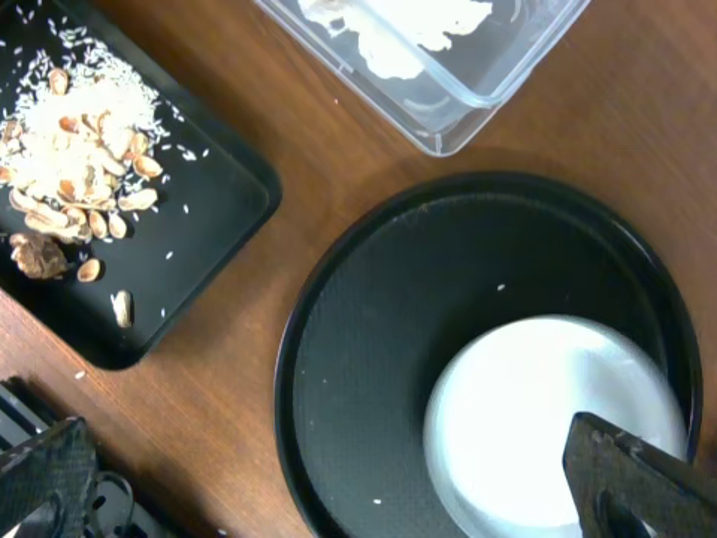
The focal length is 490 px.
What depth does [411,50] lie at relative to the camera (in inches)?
12.67

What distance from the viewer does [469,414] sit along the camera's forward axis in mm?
401

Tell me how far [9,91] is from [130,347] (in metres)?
0.21

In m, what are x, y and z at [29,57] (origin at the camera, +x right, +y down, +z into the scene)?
(-0.249, -0.160, 0.351)

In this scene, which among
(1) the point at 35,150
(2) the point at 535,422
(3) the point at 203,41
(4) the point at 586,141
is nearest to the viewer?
(1) the point at 35,150

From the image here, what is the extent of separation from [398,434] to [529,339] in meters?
0.13

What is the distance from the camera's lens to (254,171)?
1.230ft

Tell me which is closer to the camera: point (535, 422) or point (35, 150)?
point (35, 150)

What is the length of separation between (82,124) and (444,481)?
399mm

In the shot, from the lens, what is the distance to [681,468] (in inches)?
2.84

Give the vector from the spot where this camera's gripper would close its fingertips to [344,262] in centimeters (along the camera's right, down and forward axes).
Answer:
(-0.6, -3.9, 29.3)

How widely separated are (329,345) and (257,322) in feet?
0.20

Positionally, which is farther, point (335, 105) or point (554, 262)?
point (554, 262)

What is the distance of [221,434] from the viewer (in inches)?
14.71

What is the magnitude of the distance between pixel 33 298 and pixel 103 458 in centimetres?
13.1

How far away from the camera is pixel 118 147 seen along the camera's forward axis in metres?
0.36

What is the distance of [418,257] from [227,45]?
230mm

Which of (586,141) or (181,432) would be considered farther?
(586,141)

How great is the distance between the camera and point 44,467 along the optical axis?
0.08 m

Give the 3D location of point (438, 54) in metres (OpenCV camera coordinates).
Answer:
(0.066, -0.177, 0.404)

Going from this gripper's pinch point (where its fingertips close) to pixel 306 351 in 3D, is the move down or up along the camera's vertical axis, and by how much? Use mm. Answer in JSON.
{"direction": "down", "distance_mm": 32}

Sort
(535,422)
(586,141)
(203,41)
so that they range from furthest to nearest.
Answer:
(586,141) > (535,422) > (203,41)

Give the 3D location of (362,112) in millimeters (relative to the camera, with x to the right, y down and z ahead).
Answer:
(3, -129, 401)

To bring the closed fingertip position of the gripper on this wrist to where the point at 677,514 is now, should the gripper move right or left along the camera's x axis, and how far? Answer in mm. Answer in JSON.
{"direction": "right", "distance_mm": 49}

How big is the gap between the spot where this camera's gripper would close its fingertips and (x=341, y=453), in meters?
0.32

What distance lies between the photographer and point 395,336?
0.40m

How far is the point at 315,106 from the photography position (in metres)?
0.39
